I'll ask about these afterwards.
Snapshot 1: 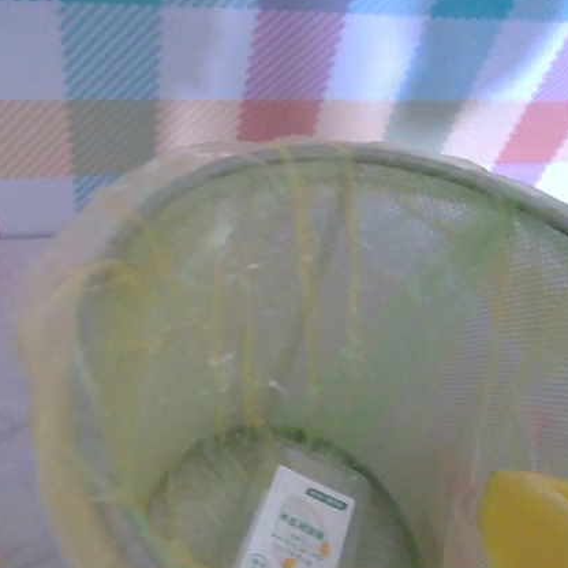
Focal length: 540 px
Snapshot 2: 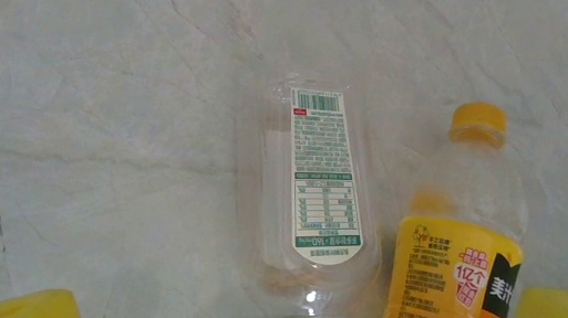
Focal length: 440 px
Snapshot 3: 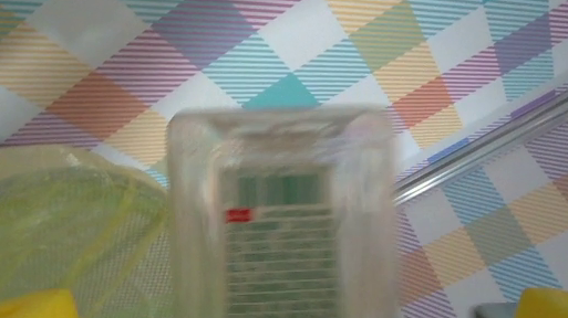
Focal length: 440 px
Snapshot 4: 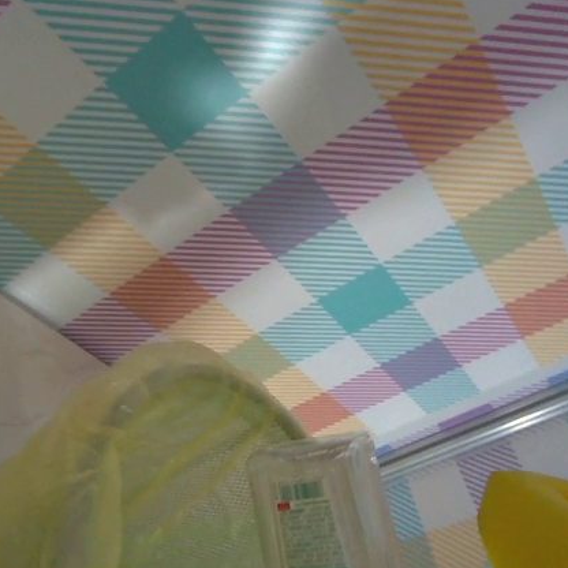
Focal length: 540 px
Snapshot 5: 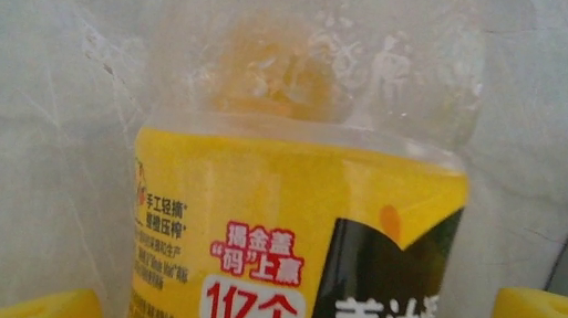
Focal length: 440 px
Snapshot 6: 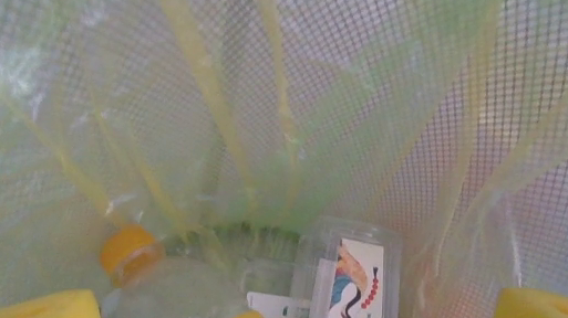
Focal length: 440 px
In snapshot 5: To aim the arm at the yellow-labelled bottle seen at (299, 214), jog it 0.0 centimetres right and 3.9 centimetres up.
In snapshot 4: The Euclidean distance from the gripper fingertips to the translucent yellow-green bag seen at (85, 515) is 8.4 centimetres.
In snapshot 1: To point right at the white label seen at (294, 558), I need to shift 5.9 centimetres right and 24.5 centimetres down.
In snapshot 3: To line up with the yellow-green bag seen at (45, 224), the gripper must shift left.
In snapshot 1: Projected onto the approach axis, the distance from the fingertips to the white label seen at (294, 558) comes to 17.9 centimetres.
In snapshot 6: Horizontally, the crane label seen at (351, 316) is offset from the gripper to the right.
